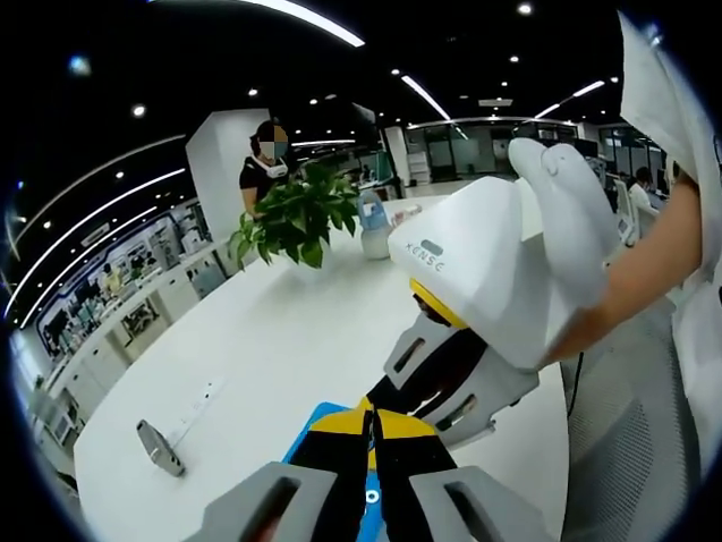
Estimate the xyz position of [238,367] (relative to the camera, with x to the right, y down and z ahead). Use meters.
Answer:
(-0.258, 0.195, 0.421)

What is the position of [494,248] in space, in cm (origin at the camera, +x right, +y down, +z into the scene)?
(3.7, -0.7, 5.9)

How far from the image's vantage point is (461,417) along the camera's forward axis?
0.097m

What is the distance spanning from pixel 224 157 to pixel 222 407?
2.824m

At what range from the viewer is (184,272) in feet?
6.594

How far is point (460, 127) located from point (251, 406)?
618.4 cm

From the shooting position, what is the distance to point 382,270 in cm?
64.8

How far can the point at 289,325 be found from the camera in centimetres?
51.8

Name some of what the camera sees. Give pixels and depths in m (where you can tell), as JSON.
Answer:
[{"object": "grey block", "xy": [160, 448]}, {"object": "potted plant", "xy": [295, 220], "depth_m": 0.526}]

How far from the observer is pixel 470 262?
61 mm

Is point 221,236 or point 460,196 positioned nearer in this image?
point 460,196

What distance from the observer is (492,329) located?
0.193 feet

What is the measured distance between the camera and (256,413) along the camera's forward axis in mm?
308

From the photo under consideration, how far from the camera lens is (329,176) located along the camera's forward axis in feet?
1.992

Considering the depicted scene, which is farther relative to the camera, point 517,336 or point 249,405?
point 249,405

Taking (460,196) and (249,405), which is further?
(249,405)

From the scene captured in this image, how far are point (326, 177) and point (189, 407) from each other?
2.095 ft

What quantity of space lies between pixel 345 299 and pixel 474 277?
509 mm
